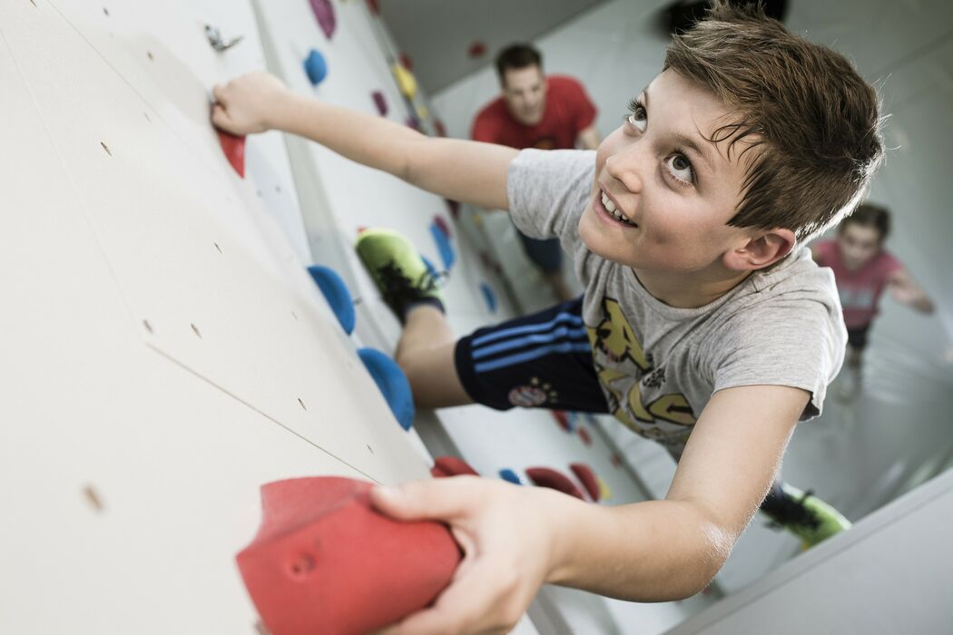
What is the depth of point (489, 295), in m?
1.859
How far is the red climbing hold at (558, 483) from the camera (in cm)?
118.6
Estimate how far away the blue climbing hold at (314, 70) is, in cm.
133.3
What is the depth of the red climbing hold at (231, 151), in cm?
89.6
